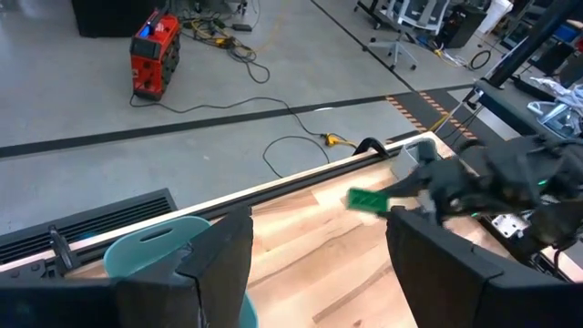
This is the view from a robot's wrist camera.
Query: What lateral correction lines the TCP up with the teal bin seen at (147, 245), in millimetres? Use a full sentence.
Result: To line the gripper up with the teal bin seen at (147, 245), it needs to move 228 millimetres left.
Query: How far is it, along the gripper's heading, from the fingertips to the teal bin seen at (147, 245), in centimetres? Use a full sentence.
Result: Along the tool axis, the teal bin seen at (147, 245) sits beyond the tool tip by 26.9 centimetres.
